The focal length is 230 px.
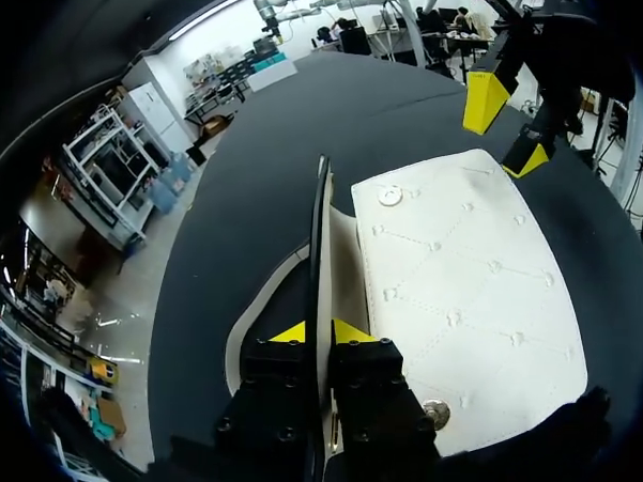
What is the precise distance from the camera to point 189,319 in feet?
0.794

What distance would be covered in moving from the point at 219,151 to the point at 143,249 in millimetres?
2906

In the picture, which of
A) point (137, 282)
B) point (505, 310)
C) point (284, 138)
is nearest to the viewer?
point (505, 310)

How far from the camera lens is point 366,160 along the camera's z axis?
0.976ft

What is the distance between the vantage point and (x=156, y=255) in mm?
2182

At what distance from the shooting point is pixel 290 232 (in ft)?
0.870

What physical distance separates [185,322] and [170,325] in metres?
0.036

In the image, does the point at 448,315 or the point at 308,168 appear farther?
the point at 308,168

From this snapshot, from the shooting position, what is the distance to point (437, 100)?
34.8cm

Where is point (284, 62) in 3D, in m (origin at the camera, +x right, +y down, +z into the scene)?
(-0.250, -1.181, 1.141)

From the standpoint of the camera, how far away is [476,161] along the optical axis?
0.487 ft

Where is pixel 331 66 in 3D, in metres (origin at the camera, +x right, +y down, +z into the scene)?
(0.048, -0.904, 0.921)

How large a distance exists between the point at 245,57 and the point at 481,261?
572.5cm

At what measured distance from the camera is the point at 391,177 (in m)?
0.180

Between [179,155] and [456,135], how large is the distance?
3.999m

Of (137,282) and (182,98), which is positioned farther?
(182,98)

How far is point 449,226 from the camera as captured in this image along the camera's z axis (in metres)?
0.127

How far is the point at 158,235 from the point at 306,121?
9.602 ft

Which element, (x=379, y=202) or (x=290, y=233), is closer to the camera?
(x=379, y=202)

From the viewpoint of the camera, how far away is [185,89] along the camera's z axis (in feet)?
12.911

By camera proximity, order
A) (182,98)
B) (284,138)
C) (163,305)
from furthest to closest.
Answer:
1. (182,98)
2. (284,138)
3. (163,305)

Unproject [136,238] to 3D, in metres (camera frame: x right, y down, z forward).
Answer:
(-2.805, -0.032, 2.590)

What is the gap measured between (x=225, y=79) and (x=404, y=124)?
5582 millimetres
